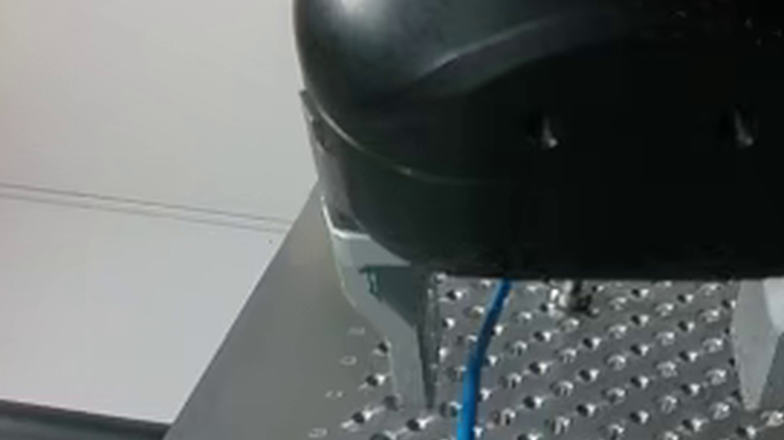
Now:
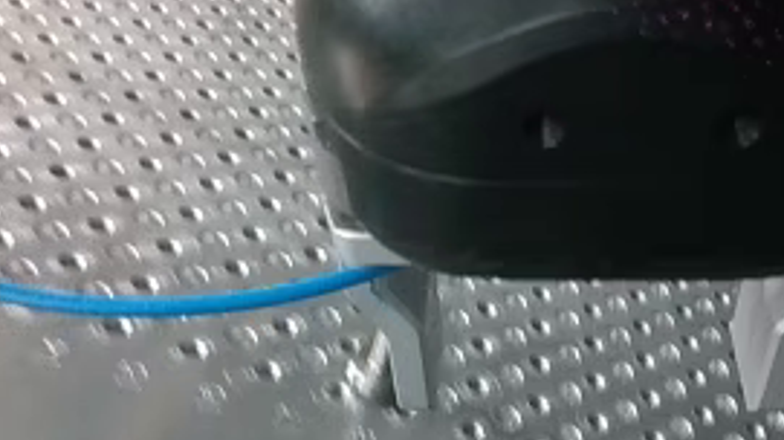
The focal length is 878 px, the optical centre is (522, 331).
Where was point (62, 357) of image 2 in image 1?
out of view
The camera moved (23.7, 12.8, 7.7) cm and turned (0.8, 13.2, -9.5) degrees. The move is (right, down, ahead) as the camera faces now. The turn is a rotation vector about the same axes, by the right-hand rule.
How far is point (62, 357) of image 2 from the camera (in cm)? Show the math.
In image 1: out of view, so can't triangulate
Depth by eye ≈ 22.2 cm
